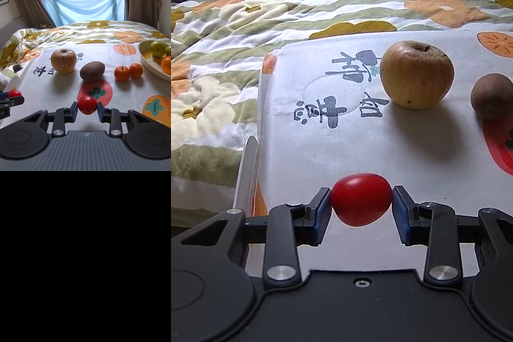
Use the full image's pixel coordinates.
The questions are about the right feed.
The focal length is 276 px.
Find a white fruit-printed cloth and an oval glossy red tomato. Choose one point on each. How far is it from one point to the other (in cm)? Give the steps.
White fruit-printed cloth: pixel (308, 141), depth ≈ 25.8 cm
Oval glossy red tomato: pixel (360, 199), depth ≈ 13.6 cm
Difference in the image plane ≈ 5.6 cm
Depth difference = 25.8 - 13.6 = 12.2 cm
Distance = √(difference in the image plane² + depth difference²) = √(5.6² + 12.2²) = 13.4 cm
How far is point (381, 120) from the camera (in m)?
0.276
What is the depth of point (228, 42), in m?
0.811
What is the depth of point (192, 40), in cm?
82.1
